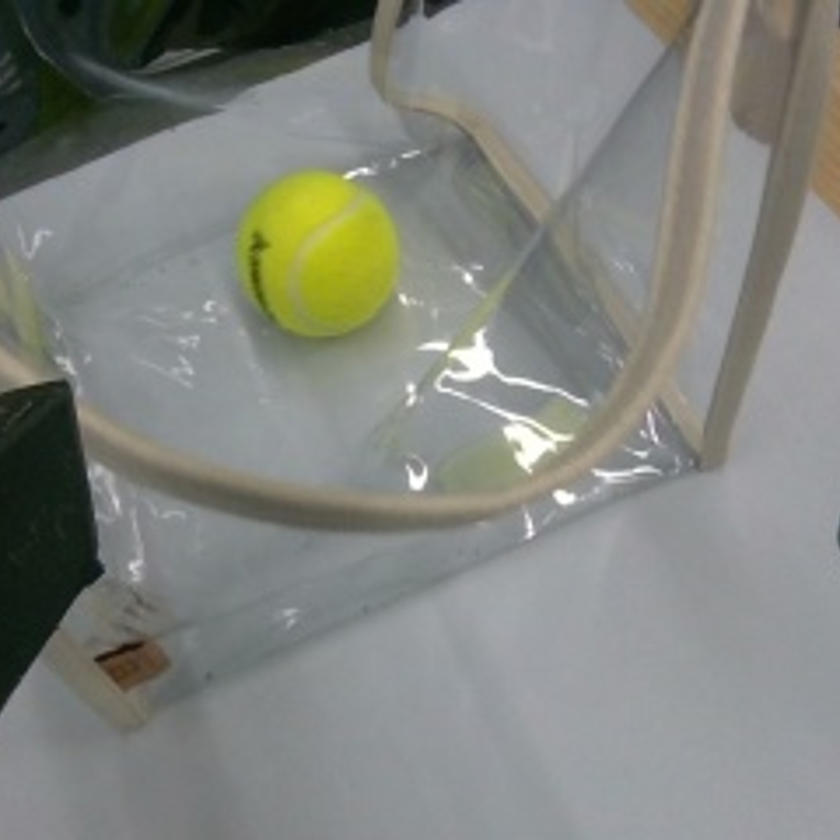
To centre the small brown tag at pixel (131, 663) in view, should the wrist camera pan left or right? Left.
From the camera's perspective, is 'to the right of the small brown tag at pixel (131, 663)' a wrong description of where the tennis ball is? No.
